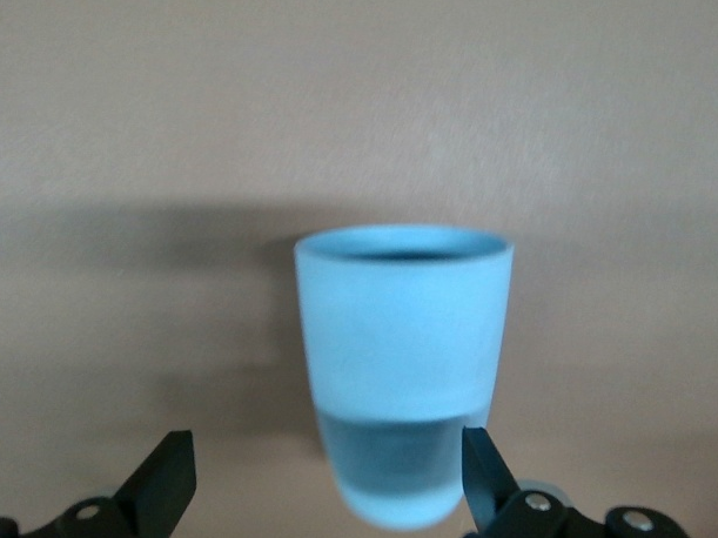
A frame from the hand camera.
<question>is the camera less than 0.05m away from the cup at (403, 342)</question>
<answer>no</answer>
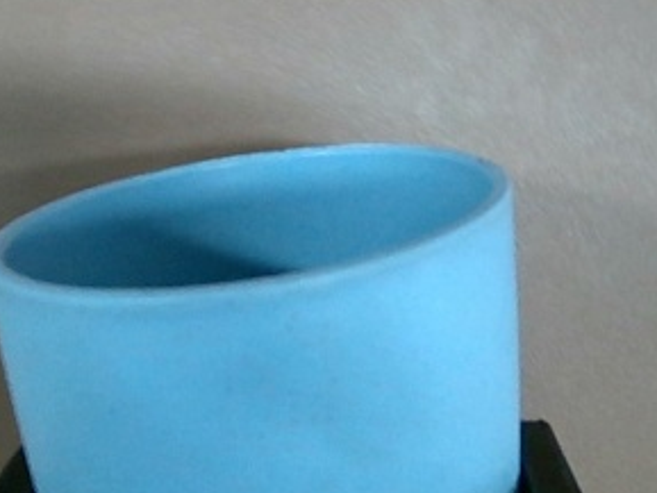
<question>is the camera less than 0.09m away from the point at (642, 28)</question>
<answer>no</answer>
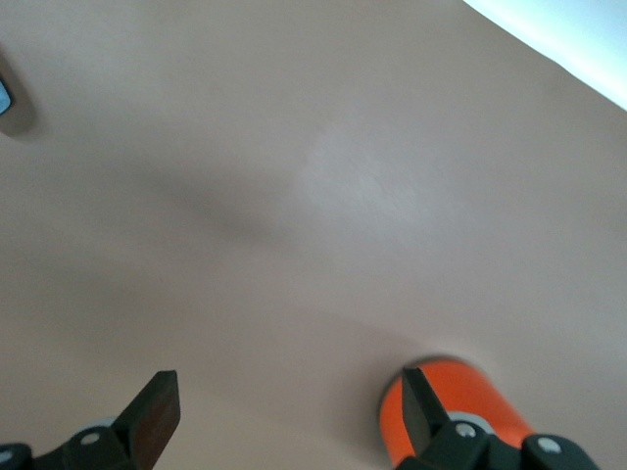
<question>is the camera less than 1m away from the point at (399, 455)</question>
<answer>yes</answer>
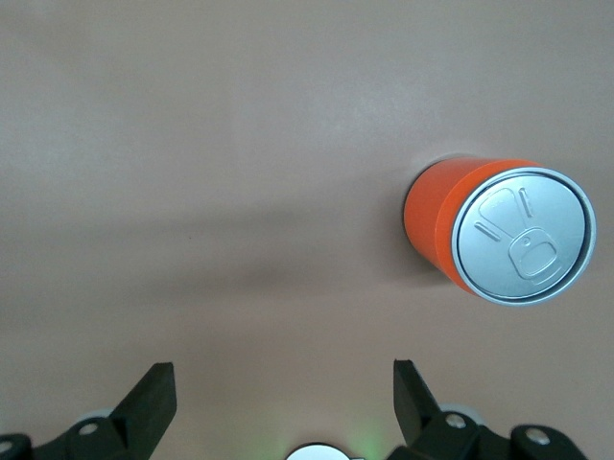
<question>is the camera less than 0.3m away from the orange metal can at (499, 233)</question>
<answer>no</answer>
